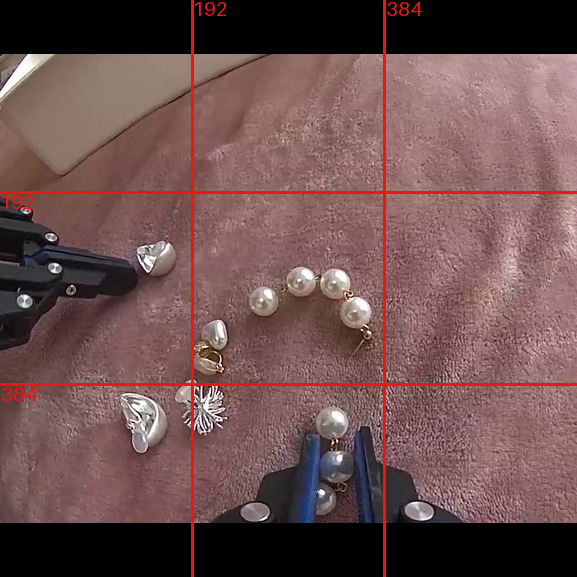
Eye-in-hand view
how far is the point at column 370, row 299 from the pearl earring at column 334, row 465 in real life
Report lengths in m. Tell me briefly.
My estimate is 0.064 meters.
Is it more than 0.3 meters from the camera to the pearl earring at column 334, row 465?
no
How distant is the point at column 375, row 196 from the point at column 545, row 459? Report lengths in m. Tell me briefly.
0.129 meters or so.
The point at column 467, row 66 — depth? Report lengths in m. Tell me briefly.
0.198 meters from the camera.
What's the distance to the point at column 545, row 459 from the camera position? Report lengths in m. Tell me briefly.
About 0.090 meters from the camera.
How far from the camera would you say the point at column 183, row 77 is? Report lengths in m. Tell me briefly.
Estimated at 0.248 meters.
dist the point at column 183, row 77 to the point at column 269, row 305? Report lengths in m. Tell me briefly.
Just about 0.216 meters.
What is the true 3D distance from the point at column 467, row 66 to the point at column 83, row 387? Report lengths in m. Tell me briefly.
Around 0.299 meters, point to point.
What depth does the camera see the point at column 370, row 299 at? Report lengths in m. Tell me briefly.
About 0.141 meters from the camera.
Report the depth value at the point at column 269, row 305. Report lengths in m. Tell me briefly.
It's roughly 0.146 meters from the lens.
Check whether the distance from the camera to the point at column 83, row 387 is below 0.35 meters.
yes
